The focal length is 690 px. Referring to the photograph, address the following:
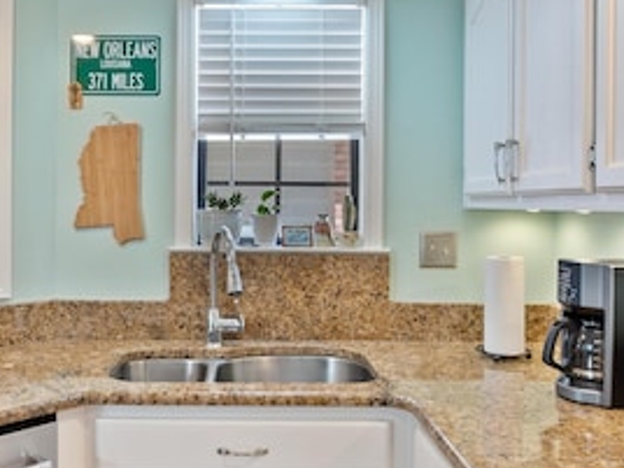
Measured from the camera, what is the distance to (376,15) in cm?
232

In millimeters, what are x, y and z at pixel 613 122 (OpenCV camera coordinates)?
(584, -223, 1421)

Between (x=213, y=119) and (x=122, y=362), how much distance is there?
2.80 ft

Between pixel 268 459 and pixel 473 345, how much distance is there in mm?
843

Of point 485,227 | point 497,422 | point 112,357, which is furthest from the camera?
point 485,227

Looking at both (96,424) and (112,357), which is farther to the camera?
(112,357)

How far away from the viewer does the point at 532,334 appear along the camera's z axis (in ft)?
7.53

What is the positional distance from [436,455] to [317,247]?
918 mm

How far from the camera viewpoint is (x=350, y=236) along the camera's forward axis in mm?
2323

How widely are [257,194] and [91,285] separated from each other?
2.11ft

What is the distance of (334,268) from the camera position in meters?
2.34

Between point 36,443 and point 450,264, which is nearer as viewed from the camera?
point 36,443

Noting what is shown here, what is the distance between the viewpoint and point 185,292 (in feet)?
7.54

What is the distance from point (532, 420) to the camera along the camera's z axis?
1506 mm

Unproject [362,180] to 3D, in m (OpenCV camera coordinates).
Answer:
(0.16, -0.18, 2.36)

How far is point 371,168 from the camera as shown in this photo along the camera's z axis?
2.35m

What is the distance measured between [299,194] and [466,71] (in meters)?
0.69

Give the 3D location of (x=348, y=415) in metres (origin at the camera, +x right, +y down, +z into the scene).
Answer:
(0.08, 0.45, 1.75)

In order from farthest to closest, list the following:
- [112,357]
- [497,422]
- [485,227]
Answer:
[485,227], [112,357], [497,422]

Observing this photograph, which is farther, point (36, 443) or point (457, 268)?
point (457, 268)

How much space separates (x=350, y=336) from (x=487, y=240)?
56 centimetres

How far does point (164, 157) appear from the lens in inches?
90.4

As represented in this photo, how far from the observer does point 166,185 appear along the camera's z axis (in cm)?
230
